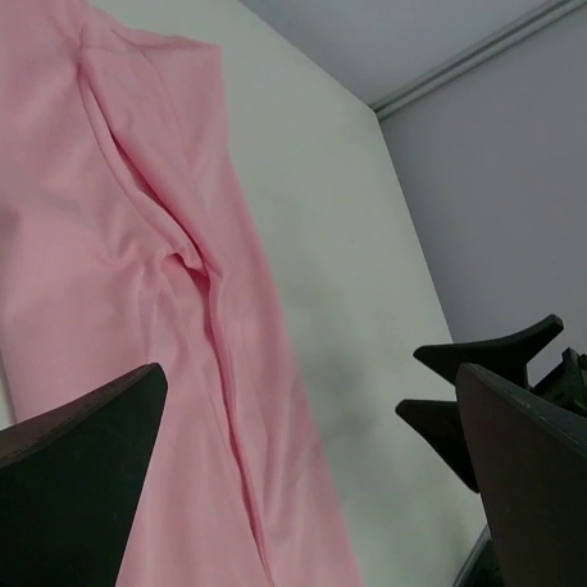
Question: if the hand moves 10 cm straight ahead, does it still fall short of the pink fabric at column 87, row 121
True or false?
Answer: true

Question: Quick one: lateral offset from the jaws to the pink fabric at column 87, row 121?
Answer: left 13.5 cm

